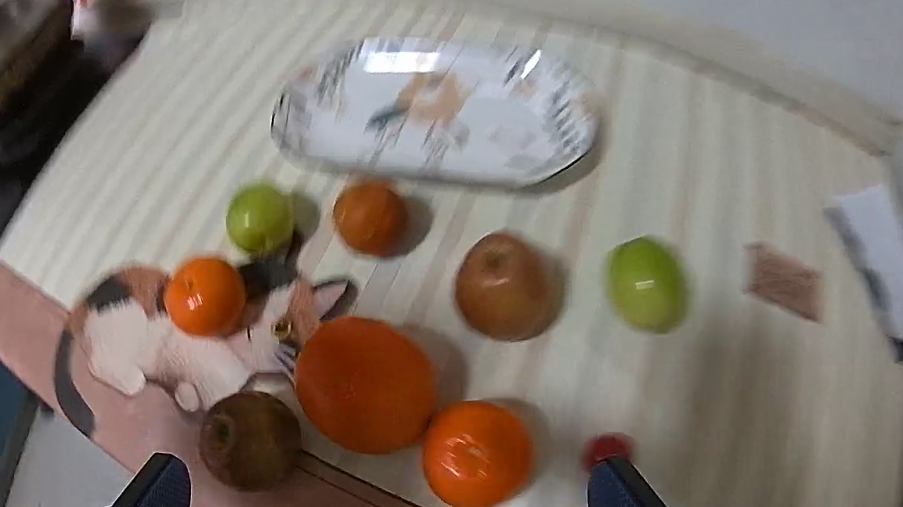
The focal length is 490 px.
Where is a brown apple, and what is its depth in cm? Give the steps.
Pixel: (505, 286)
Opposite edges: (482, 335), (535, 247)
Span in pixels = sqrt((535 - 482)^2 + (335 - 247)^2) = 103 px
Actual span ≈ 6.4 cm
Distance = focal length * actual span / span in pixels = 490 * 6.4 / 103 = 30.4 cm
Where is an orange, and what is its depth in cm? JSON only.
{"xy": [205, 296], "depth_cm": 32.8}
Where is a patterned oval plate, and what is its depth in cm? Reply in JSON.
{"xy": [438, 114], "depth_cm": 39.4}
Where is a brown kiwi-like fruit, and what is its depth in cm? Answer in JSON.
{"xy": [251, 440], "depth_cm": 27.6}
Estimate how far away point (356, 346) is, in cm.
27.1
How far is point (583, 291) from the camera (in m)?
0.321
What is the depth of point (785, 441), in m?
0.250
